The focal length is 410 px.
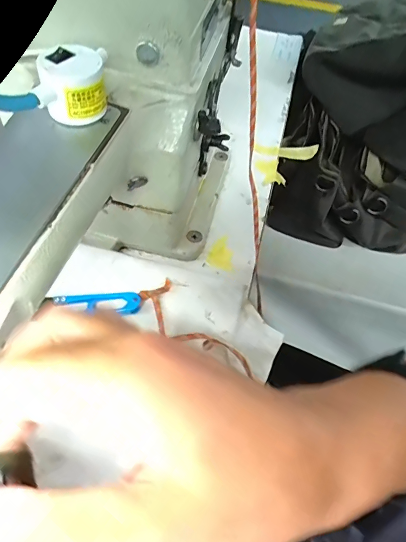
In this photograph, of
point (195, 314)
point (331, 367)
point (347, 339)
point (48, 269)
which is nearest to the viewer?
point (48, 269)

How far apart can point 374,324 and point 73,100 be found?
1.947 feet

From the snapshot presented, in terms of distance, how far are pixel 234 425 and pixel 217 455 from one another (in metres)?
0.01

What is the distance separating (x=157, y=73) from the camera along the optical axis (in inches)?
10.63

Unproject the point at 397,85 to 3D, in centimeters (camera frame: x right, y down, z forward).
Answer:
(22.9, -21.8, 48.1)

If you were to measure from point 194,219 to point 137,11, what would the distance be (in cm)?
19.4

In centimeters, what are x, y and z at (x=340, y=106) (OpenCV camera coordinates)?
(18.7, -22.2, 55.2)

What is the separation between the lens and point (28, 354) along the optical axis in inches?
6.06

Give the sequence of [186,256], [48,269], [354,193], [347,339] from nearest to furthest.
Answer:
1. [48,269]
2. [186,256]
3. [354,193]
4. [347,339]

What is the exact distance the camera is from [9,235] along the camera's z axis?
0.20m

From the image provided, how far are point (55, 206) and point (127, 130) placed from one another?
7.8cm

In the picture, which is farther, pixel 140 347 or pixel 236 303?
pixel 236 303

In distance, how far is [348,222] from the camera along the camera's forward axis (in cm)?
59.9

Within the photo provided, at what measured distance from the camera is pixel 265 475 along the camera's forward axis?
0.12 metres

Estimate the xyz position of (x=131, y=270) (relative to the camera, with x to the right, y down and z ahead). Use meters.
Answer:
(-0.061, 0.000, 0.350)

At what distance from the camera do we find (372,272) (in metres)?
0.66

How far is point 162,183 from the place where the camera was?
1.041 feet

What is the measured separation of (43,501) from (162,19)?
25.0 centimetres

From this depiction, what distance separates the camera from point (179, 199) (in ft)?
1.13

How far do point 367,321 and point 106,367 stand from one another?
625mm

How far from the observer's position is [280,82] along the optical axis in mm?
561

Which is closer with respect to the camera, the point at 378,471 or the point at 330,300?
the point at 378,471
